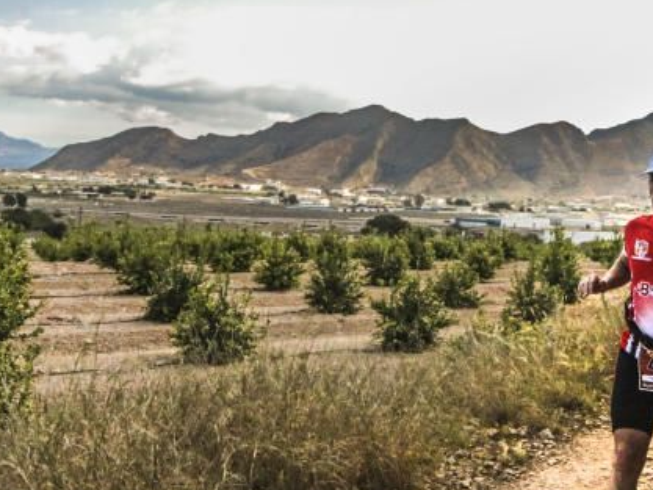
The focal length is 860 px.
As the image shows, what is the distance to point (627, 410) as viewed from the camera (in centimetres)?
368

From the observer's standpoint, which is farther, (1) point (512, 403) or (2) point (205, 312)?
(2) point (205, 312)

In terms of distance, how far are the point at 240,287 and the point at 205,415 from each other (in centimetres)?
2155

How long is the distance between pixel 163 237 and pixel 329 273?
13070 millimetres

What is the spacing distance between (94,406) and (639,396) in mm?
2749

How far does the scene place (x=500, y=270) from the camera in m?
35.4

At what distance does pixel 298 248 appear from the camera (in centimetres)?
3117

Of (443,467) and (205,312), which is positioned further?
(205,312)

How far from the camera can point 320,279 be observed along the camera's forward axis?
21824 millimetres

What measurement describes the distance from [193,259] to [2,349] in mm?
18927

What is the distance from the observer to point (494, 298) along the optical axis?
25.8 m

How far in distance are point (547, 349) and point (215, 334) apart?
6.37m

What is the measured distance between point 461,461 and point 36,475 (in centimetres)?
278

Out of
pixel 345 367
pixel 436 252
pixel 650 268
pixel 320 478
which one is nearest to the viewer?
pixel 650 268

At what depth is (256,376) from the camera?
536 centimetres

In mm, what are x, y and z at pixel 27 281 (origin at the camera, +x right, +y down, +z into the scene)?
(-3579, 419, 10904)

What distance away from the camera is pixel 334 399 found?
17.2 ft

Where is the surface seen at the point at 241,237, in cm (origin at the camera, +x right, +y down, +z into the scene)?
(-299, -31, 3188)

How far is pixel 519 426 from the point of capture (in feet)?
20.8

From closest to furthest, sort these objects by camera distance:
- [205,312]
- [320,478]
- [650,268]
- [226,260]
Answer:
[650,268] < [320,478] < [205,312] < [226,260]

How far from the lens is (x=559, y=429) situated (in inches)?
250

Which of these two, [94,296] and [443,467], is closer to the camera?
[443,467]

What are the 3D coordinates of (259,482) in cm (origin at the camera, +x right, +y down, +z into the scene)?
(-34, 124, 465)
